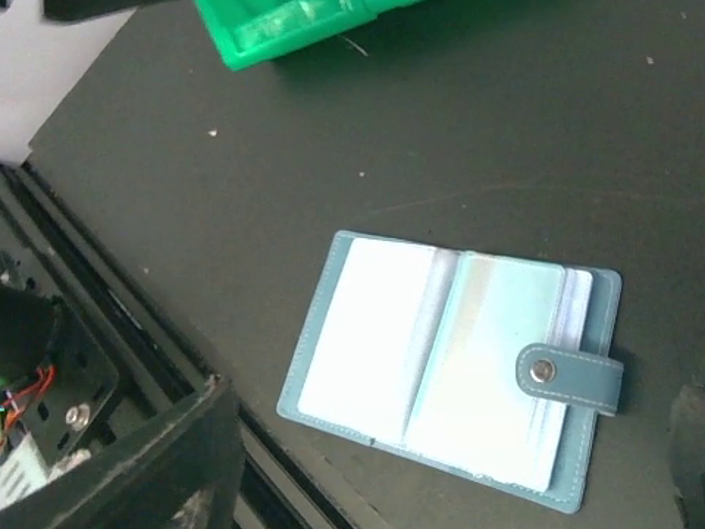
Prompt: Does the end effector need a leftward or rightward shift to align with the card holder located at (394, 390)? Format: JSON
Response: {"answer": "left"}

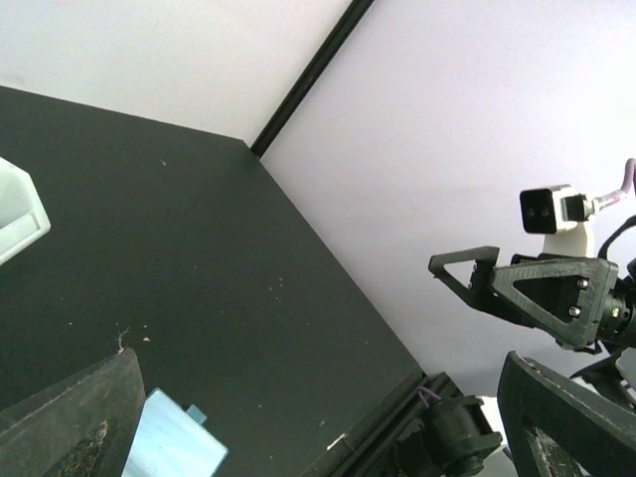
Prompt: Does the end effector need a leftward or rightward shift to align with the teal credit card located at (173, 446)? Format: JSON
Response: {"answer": "left"}

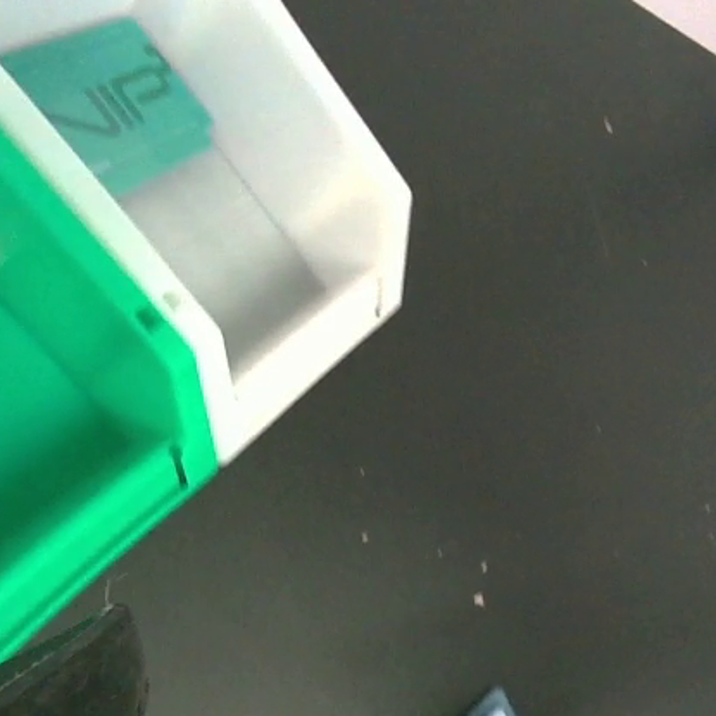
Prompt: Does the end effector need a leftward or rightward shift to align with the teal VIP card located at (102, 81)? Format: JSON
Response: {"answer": "left"}

